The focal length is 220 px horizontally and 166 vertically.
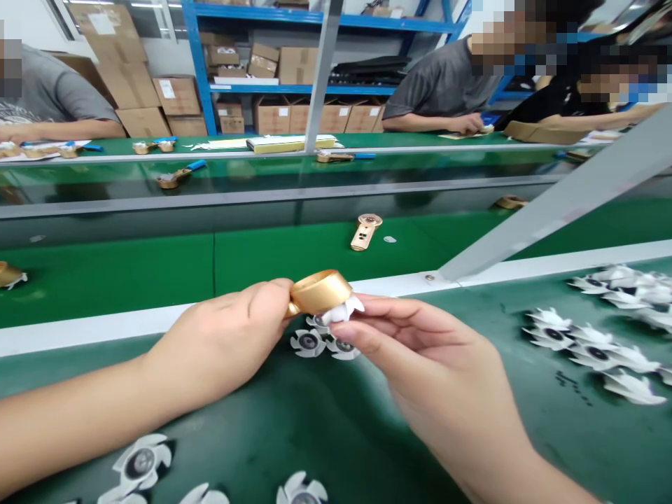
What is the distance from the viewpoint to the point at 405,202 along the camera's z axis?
5.766ft

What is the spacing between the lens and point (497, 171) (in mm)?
2071

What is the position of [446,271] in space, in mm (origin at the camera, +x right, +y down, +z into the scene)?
(152, 38, 374)

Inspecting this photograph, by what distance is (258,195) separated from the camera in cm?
84.8

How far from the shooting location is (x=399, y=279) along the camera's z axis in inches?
14.06

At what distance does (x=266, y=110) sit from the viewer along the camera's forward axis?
1670mm

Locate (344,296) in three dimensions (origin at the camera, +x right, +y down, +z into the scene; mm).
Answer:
(4, 40, 155)

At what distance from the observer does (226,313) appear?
0.14 meters

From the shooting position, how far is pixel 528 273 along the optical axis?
43.5 cm

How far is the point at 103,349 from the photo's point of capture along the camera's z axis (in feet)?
0.54

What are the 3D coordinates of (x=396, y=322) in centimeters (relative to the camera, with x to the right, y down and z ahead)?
(4.4, 7.3, 19.3)

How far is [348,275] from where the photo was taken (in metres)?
0.36
